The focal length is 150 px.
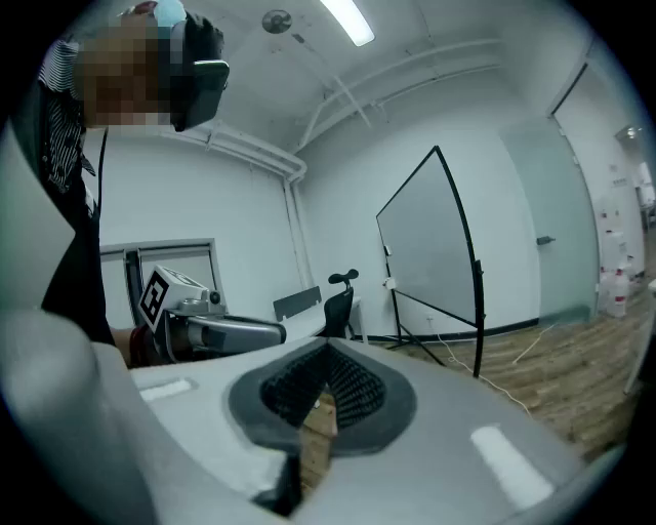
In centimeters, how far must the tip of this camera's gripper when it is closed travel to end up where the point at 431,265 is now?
105.2

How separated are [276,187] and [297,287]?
1.63 meters

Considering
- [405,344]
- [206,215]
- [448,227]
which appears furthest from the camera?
[405,344]

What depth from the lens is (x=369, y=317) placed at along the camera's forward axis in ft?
7.27

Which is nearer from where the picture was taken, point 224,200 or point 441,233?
point 441,233

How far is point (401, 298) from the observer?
2.06 metres

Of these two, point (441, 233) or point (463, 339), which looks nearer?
point (441, 233)

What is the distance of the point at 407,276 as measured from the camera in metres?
1.35

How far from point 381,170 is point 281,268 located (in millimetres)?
1974

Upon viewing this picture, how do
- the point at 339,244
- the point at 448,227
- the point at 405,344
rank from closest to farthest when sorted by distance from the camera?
the point at 448,227 < the point at 405,344 < the point at 339,244

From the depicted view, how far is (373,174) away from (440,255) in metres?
1.71

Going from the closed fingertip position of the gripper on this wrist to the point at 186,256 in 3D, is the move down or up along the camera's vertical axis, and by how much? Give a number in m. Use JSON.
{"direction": "up", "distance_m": 0.141}

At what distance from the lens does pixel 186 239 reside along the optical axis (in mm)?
1185

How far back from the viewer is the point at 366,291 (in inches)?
86.99

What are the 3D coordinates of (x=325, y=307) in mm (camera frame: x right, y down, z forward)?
(-43, 363, 1333)

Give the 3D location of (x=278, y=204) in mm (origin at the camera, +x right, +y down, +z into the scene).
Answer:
(-803, -946, 2235)

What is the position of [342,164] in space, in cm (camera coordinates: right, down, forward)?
(19.8, -159.6, 218.6)

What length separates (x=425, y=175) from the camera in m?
0.71

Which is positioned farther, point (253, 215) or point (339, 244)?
point (339, 244)

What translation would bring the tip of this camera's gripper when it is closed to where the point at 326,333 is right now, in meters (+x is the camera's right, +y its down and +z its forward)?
(-0.030, 0.608, 1.327)

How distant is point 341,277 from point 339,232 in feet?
3.54

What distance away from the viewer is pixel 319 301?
226.6 cm

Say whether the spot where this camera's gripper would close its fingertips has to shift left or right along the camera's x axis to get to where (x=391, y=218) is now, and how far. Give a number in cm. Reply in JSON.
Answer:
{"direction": "right", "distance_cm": 60.1}

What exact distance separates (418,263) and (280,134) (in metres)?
3.06

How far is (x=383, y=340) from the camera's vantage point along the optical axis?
82.98 inches

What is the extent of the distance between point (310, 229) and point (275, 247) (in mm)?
783

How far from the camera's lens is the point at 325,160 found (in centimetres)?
233.9
